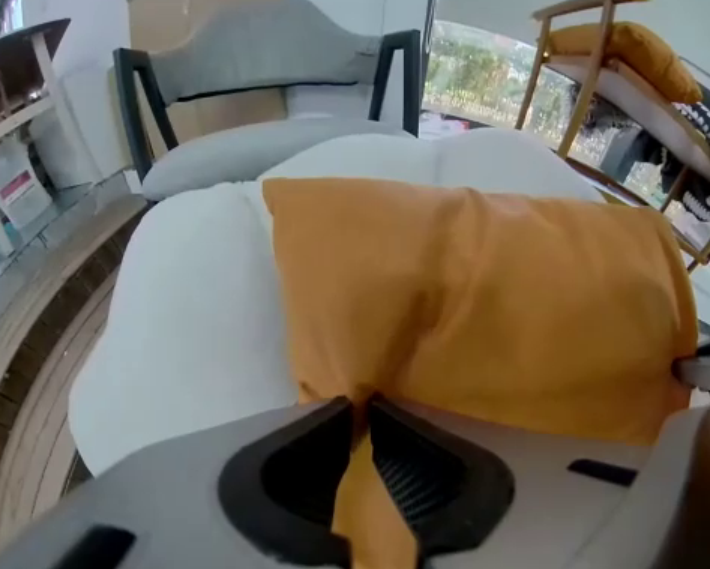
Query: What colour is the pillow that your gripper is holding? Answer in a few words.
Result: Orange-yellow
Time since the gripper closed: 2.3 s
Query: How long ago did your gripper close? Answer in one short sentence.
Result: My gripper closed 2.3 s ago.
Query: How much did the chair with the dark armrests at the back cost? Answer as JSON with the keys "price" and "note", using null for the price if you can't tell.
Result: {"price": null, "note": "The price can't be told from the photo."}
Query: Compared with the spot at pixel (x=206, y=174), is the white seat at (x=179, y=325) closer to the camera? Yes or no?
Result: Yes.
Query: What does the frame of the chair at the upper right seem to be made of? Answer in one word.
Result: Wood
